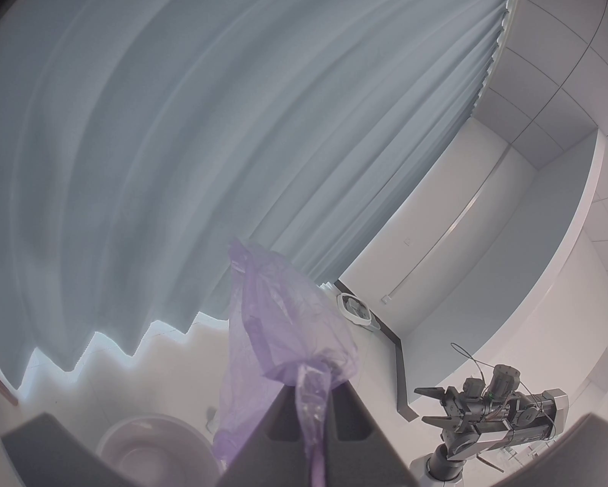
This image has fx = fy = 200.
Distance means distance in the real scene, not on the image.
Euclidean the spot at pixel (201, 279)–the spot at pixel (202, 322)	35 cm
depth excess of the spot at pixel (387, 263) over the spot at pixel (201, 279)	151 cm
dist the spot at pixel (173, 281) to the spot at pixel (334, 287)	187 cm
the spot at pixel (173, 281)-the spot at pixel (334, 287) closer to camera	the spot at pixel (173, 281)
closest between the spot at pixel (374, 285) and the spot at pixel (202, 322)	the spot at pixel (202, 322)
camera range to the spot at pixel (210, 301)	68 cm
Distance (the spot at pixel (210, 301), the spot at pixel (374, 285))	185 cm
